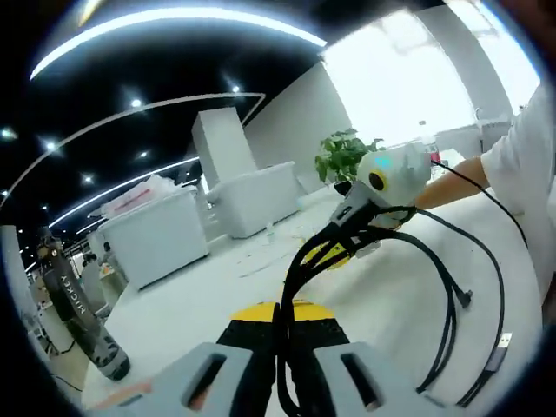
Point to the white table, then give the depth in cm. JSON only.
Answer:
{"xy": [217, 295], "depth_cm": 32.5}

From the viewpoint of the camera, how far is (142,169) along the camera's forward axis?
12.529 ft

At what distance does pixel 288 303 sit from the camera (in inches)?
3.95

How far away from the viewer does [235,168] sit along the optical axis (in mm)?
2943

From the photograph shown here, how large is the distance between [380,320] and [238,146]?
3256 mm

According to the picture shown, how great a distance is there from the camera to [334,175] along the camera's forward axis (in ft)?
3.250

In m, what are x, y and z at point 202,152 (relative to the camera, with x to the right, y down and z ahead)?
(-1.472, -1.069, 2.955)

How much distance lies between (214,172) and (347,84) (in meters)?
2.523

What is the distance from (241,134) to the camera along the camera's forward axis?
3075 mm

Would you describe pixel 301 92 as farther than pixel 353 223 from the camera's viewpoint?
Yes

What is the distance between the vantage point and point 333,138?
3.136 ft

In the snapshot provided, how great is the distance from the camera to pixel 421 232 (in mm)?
263

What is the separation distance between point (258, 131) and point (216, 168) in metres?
1.771

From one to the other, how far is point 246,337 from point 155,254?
650mm

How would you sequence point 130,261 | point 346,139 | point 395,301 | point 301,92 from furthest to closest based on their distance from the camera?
point 301,92, point 346,139, point 130,261, point 395,301

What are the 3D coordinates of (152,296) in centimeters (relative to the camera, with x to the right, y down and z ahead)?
(-39.4, 25.3, 39.8)

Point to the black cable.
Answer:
[406, 237]

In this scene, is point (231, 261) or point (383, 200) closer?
point (383, 200)

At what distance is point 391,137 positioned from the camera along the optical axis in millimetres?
2000
